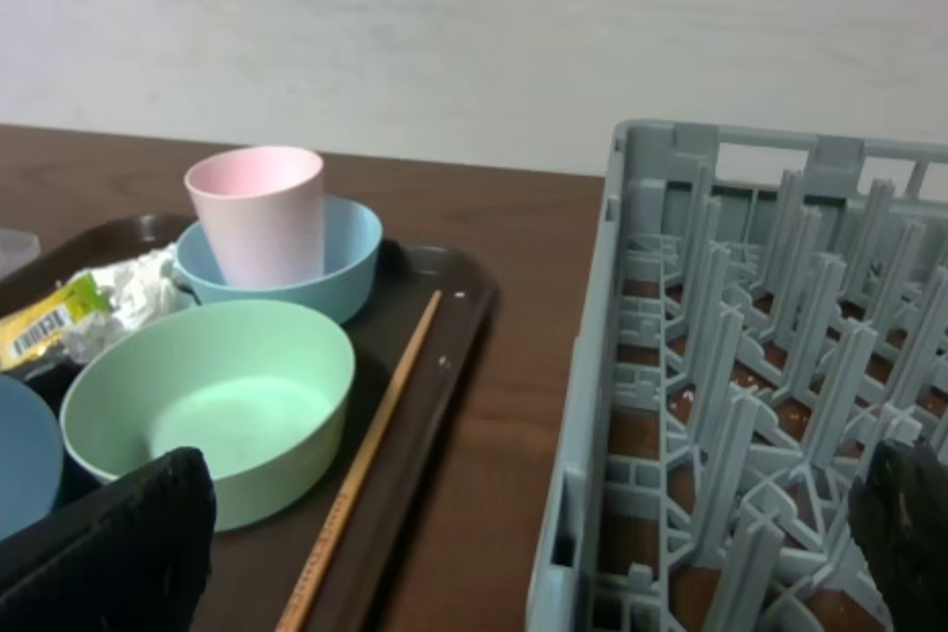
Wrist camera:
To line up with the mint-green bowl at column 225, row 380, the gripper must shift left.
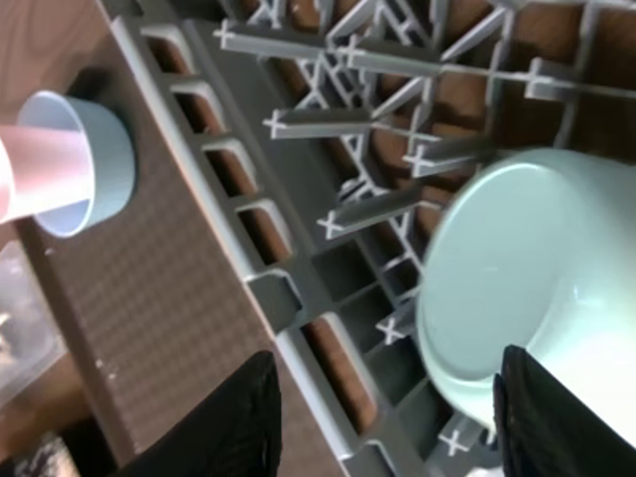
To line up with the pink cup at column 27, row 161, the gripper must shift left.
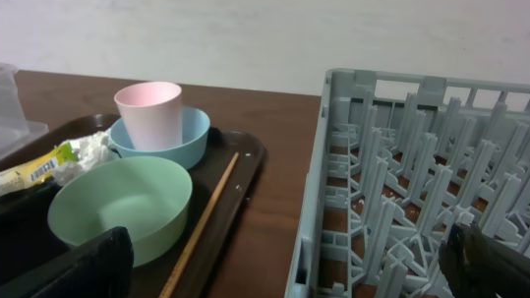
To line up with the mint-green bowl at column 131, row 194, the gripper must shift left.
